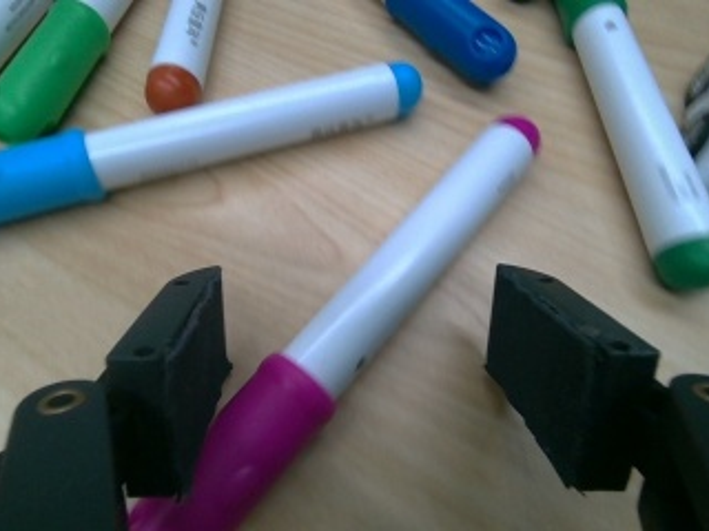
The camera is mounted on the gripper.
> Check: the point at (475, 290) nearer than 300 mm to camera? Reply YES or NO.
YES
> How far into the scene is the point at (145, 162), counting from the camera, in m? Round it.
Approx. 0.11 m
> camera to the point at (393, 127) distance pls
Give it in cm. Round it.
Approx. 14 cm
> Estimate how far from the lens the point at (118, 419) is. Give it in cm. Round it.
Approx. 6 cm
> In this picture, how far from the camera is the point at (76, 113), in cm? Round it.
Approx. 13 cm
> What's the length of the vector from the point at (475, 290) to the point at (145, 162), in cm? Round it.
Approx. 9 cm
